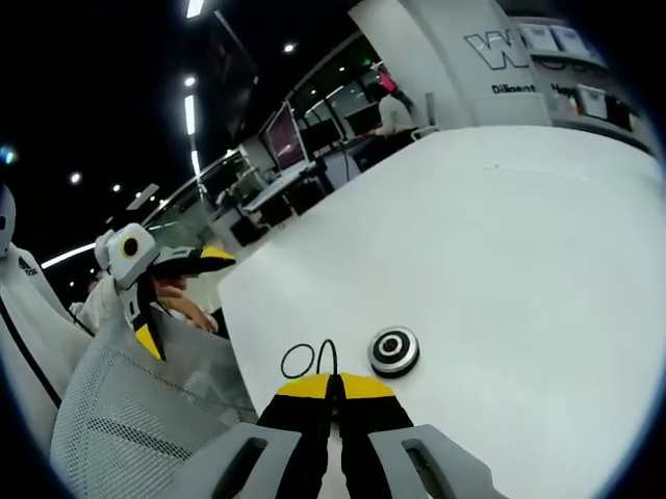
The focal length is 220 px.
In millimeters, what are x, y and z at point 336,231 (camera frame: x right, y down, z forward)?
(1, -66, 435)

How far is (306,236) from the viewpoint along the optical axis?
0.492m

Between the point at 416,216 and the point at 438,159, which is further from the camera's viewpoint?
the point at 438,159

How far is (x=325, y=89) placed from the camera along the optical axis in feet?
10.545

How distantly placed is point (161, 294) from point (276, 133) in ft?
2.520

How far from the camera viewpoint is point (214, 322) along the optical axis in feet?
2.601

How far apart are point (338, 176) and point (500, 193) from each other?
1967mm

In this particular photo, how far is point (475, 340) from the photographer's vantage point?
0.147m

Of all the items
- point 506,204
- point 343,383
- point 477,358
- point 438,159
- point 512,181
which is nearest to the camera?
point 343,383

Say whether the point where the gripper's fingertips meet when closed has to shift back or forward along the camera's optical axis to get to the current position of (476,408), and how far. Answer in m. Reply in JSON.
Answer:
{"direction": "back", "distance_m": 0.020}

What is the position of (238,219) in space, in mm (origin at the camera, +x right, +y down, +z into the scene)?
(-1734, -800, 3614)

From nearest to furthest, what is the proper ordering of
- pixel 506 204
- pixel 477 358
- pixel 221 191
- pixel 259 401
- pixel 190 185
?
1. pixel 477 358
2. pixel 259 401
3. pixel 506 204
4. pixel 221 191
5. pixel 190 185

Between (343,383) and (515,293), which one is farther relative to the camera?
(515,293)

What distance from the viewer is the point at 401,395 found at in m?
0.144

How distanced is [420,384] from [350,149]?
7.068ft

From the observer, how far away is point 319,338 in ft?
0.766

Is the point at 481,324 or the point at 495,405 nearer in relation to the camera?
the point at 495,405

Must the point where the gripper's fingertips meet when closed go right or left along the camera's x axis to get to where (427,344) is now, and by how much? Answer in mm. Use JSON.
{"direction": "right", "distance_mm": 74}

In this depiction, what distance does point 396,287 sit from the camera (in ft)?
0.787

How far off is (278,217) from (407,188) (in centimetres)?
352.7

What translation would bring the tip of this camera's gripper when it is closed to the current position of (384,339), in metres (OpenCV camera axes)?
(0.036, 0.000, 0.046)

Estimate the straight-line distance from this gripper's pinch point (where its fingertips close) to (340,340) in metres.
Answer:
0.095

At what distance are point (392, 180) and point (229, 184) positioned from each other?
3.676 metres

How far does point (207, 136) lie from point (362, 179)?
15.021 feet

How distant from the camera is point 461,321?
6.60 inches

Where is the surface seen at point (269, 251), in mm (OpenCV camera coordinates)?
(-169, -34, 538)

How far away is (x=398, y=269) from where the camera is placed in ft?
0.861
